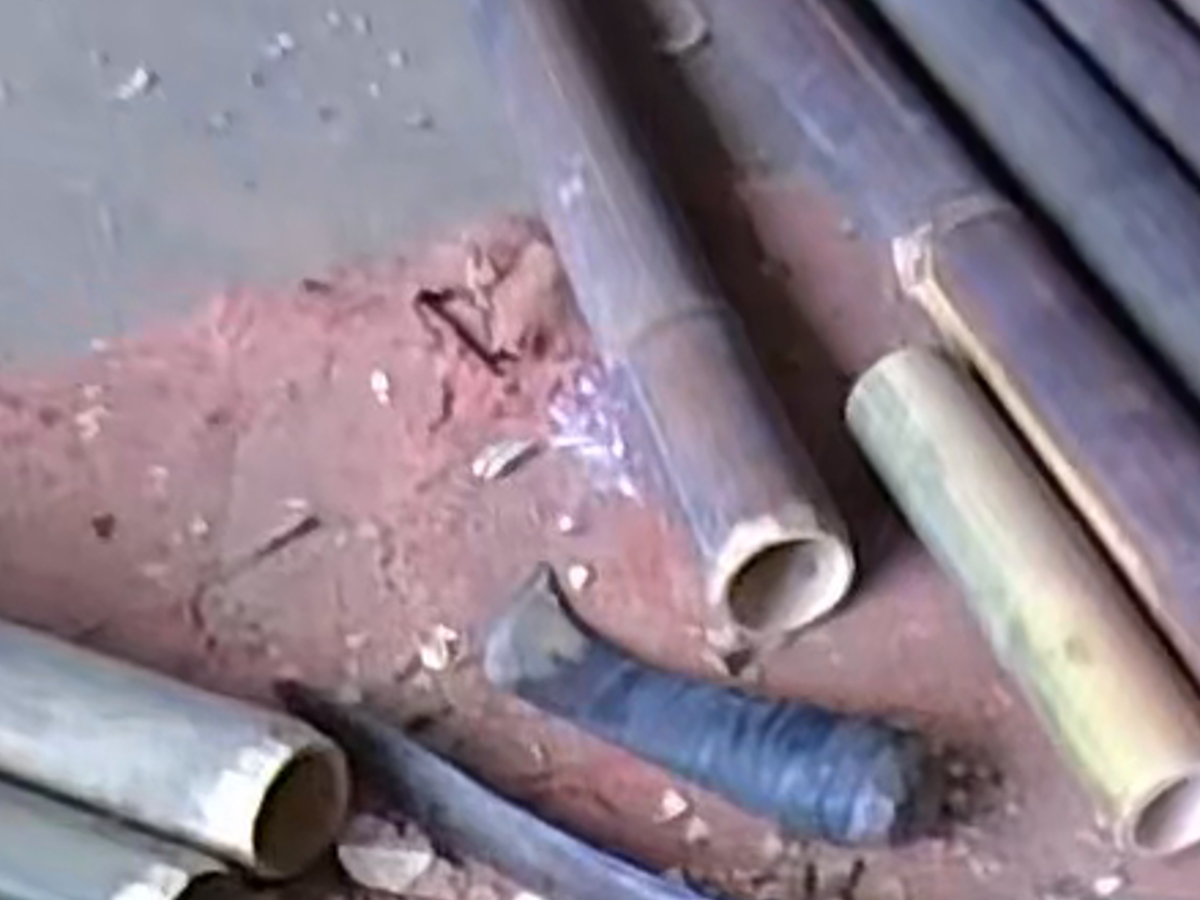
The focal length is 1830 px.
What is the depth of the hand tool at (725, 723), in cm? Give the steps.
Opposite edges: (491, 623), (936, 820)
Real span across the view: about 17.7 cm
Span in pixels = sqrt((936 - 491)^2 + (820 - 623)^2) = 487 px
Distance from the camera = focal length * real span / span in pixels = 1830 * 17.7 / 487 = 66.5 cm
